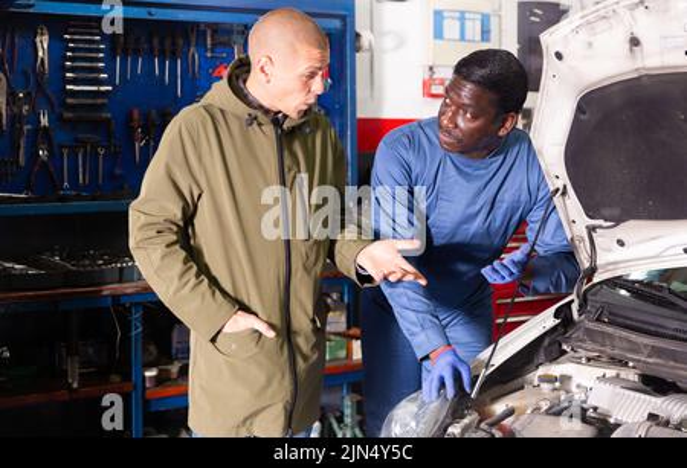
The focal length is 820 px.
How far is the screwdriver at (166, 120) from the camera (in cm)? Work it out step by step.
Edge pixels: (165, 107), (165, 129)
Physical size parallel to the image plane ~ 7.5 cm
Apparent size = 129 - 107 = 22 px
Distance = focal length * physical size / apparent size = 820 * 7.5 / 22 = 279.5 cm
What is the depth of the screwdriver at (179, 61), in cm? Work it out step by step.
Edge pixels: (179, 32), (179, 97)
Physical size parallel to the image plane ~ 22.6 cm
Apparent size = 97 - 32 = 65 px
Distance = focal length * physical size / apparent size = 820 * 22.6 / 65 = 285.1 cm
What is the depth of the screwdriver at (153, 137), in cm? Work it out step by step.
Edge pixels: (151, 110), (151, 157)
Physical size parallel to the image plane ~ 16.4 cm
Apparent size = 157 - 110 = 47 px
Distance = focal length * physical size / apparent size = 820 * 16.4 / 47 = 286.1 cm
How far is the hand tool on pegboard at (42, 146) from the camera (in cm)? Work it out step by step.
Edge pixels: (39, 110), (39, 194)
Physical size parallel to the image plane ~ 27.4 cm
Apparent size = 194 - 110 = 84 px
Distance = focal length * physical size / apparent size = 820 * 27.4 / 84 = 267.5 cm
